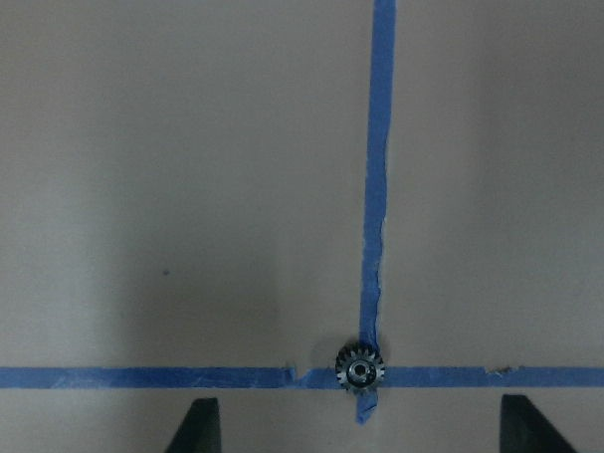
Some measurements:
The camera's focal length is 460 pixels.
* **the bearing gear distance (gripper tips):** 5 cm.
